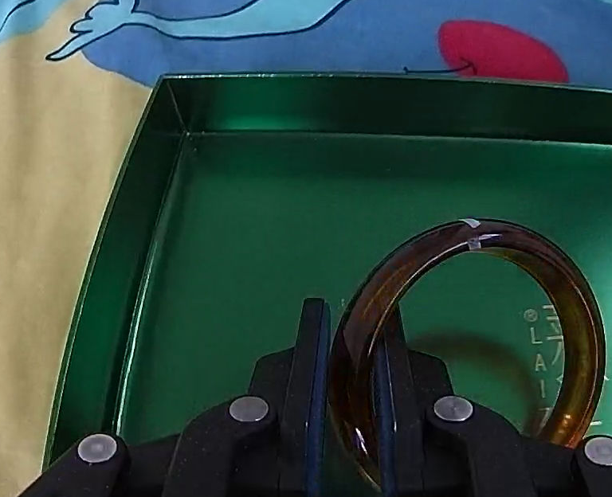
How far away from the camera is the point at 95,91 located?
221 millimetres

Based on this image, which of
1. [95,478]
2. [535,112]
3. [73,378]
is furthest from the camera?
[535,112]

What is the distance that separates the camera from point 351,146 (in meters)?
0.193

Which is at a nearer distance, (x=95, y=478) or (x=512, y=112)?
(x=95, y=478)

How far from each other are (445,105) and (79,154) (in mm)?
160

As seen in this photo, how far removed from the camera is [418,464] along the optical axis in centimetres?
7.0

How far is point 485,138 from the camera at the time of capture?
189 millimetres

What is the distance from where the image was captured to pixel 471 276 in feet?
0.536

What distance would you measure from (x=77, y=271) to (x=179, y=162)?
0.060 m

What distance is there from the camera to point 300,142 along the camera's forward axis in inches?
7.68

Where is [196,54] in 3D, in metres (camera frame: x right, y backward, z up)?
(-0.057, -0.229, 0.096)

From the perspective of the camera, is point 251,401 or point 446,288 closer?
point 251,401

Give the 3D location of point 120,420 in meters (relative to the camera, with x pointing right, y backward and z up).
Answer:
(-0.060, -0.144, -0.057)

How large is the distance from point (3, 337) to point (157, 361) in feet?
0.221

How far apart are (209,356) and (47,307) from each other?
0.224 feet

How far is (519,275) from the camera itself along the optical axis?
0.530 feet

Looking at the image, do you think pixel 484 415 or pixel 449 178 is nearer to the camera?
pixel 484 415

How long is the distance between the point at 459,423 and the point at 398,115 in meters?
0.137

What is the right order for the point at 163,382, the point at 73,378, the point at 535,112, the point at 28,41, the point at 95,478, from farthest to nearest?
1. the point at 28,41
2. the point at 535,112
3. the point at 163,382
4. the point at 73,378
5. the point at 95,478

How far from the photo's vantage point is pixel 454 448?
72 millimetres

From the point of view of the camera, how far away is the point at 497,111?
177 mm

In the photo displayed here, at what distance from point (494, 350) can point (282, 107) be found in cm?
11.9

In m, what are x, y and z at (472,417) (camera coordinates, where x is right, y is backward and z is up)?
(0.027, -0.076, -0.029)
